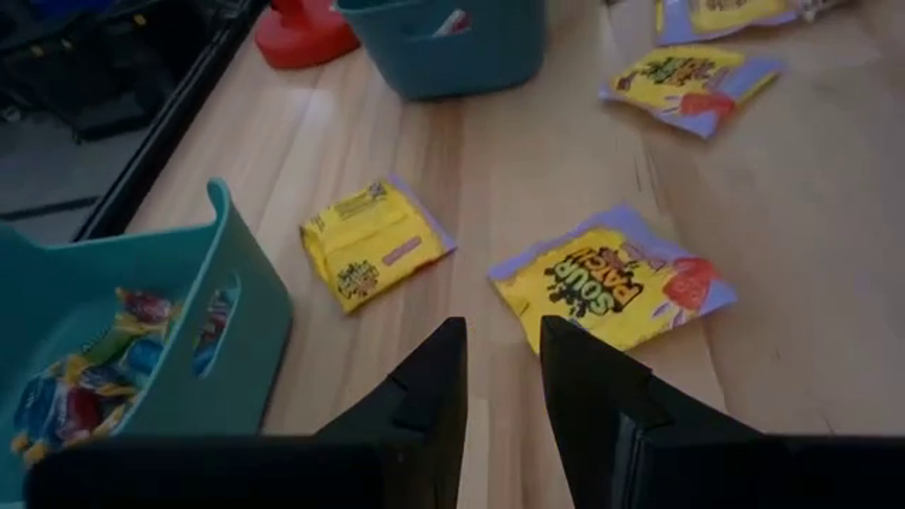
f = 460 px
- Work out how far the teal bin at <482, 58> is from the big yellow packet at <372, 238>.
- 14cm
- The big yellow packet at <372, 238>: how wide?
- 7cm
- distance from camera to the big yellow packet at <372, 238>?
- 26cm
